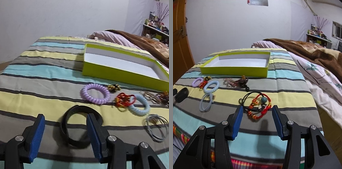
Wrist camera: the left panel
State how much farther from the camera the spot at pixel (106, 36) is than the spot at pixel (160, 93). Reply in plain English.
Roughly 0.494 m farther from the camera.
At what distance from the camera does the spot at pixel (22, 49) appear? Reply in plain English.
It's about 1.115 m away.
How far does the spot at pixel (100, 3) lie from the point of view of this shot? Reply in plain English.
That's 1.261 m.
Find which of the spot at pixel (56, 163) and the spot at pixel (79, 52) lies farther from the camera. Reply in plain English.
The farther one is the spot at pixel (79, 52).
